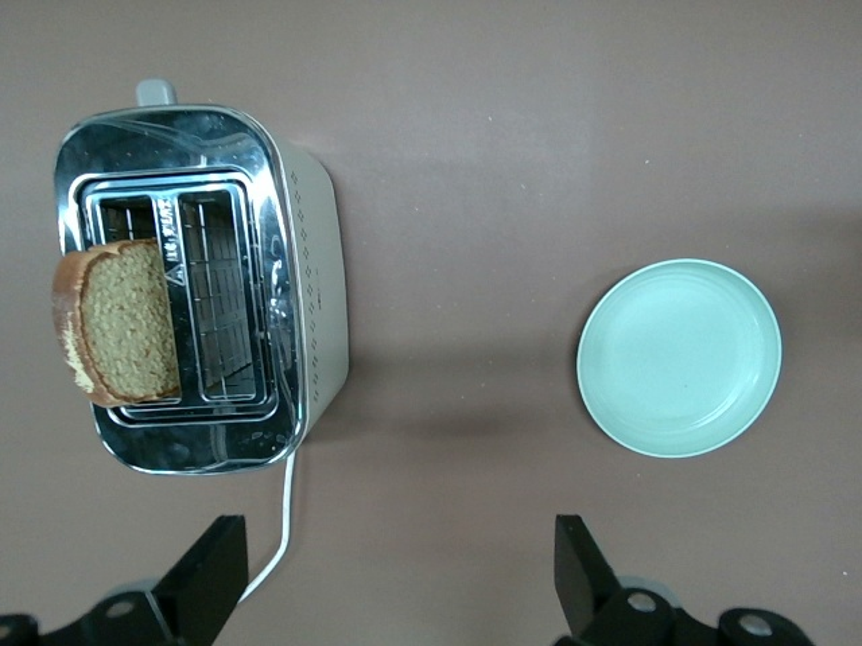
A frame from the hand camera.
the toaster near (237,207) lateral offset from the fingertips (m; count right as positive):
-0.116
distance from camera to the toaster near (237,207) (m):
0.332
the blue plate near (680,343) forward separation from the jaw tips along the gripper's pointing direction (m):
0.361
TCP delta to the bread slice near (112,310) (m; positive means right and up and forward):
(-0.189, 0.060, 0.161)
alignment offset from the tool axis to the blue plate near (680,343) (m; positive means right and up):
(0.256, 0.016)
